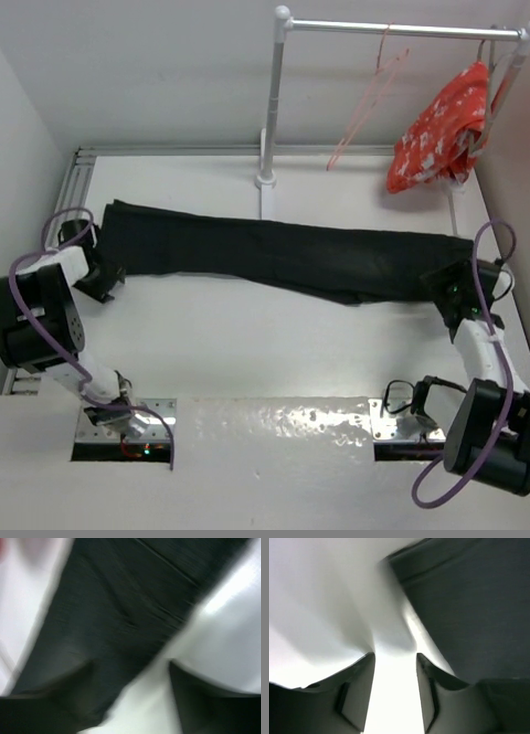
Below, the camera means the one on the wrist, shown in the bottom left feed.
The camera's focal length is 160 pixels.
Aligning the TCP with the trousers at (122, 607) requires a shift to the left.
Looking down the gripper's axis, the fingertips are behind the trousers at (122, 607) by 3.7 inches.
